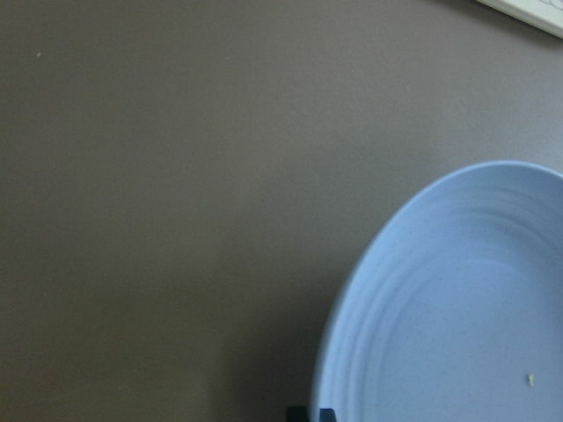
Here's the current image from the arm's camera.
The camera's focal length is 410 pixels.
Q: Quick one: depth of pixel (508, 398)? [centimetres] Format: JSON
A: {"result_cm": 22}
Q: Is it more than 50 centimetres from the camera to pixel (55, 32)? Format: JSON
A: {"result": false}
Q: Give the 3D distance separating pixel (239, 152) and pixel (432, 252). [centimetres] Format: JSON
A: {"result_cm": 11}
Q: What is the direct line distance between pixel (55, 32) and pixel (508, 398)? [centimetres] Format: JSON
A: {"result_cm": 31}
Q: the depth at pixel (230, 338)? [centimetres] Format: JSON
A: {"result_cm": 20}
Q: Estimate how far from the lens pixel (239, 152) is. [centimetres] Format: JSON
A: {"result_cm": 23}
